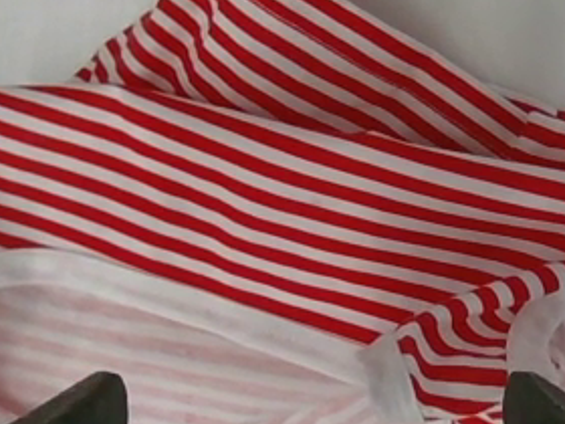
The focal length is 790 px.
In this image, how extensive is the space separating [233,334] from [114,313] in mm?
44

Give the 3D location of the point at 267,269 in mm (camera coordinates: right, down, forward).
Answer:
(-5, 19, 257)

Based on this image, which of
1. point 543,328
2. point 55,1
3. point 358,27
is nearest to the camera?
point 543,328

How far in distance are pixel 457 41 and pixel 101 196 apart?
13.5 centimetres

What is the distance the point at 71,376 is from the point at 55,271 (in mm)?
41

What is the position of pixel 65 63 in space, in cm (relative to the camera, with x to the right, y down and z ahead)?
(-9.0, -6.1, 34.1)

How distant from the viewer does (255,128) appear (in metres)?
0.248

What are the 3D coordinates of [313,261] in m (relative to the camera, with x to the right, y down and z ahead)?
(0.010, 0.016, 0.250)

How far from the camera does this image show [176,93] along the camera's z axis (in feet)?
0.948

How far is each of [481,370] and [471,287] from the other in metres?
0.036

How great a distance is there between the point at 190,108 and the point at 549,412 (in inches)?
6.75

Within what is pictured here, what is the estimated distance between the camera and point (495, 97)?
272mm

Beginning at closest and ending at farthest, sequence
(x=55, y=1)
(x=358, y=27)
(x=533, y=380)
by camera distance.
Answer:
(x=533, y=380) → (x=358, y=27) → (x=55, y=1)

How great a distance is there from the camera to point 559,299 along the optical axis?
0.225 metres

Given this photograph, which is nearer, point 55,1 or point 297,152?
point 297,152

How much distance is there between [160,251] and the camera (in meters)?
0.268

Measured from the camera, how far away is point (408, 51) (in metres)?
0.268

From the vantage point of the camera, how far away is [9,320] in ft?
0.962

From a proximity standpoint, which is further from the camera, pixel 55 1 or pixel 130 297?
pixel 55 1

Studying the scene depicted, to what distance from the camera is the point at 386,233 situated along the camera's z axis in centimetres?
24.0

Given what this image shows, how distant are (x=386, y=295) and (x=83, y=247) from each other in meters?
0.105

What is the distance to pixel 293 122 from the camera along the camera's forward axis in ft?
0.902

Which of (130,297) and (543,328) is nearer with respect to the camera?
(543,328)
